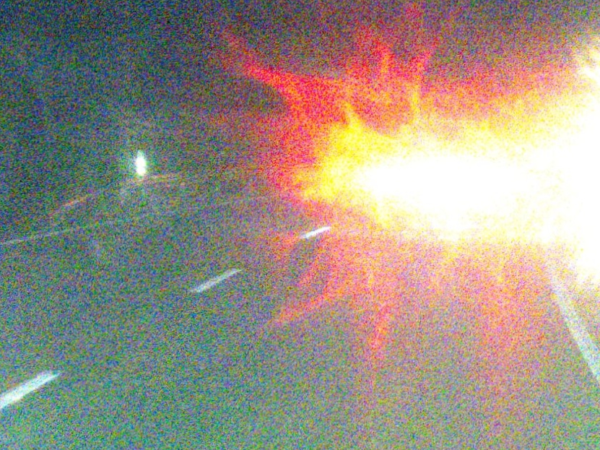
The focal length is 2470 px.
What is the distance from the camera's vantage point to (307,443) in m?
11.6

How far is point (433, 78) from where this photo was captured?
92.4 ft

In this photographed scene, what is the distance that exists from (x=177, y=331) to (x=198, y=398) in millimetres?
4404

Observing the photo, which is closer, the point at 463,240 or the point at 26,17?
the point at 463,240

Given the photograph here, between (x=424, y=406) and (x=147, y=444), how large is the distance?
218 centimetres

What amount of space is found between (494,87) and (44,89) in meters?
27.4

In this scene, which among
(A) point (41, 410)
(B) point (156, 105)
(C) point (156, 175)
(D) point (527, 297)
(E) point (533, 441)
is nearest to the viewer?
(E) point (533, 441)

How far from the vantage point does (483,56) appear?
28050mm

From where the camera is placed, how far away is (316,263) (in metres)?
28.1

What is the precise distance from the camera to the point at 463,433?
472 inches

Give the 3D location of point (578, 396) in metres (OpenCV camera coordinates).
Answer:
(1.53, 0.94, 13.60)

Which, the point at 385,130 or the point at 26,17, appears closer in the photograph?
the point at 385,130

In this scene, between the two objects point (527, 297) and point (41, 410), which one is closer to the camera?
point (41, 410)

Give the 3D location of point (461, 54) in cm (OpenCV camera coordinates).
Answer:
(184, -193, 2807)

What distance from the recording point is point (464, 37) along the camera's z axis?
28.2 metres

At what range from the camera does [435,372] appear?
1562cm

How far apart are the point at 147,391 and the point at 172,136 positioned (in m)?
34.4

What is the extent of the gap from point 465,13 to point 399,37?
80cm

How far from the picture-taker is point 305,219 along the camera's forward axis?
28195 millimetres

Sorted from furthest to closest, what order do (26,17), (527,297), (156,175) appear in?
1. (26,17)
2. (156,175)
3. (527,297)

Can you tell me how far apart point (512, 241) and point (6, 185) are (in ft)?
91.7

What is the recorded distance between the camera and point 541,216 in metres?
28.2

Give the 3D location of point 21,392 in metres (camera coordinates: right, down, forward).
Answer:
(-1.56, 0.94, 14.00)
